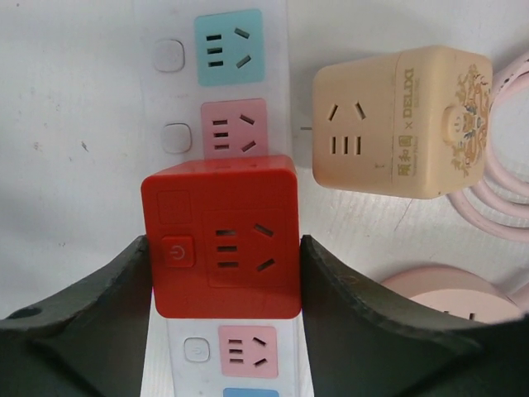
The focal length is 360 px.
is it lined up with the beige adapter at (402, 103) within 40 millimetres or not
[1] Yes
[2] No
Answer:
[2]
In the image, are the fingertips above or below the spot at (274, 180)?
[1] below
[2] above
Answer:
[1]
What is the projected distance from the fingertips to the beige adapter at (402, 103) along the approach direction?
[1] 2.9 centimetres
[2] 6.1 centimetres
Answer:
[1]
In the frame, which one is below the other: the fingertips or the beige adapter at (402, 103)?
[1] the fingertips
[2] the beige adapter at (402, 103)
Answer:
[1]
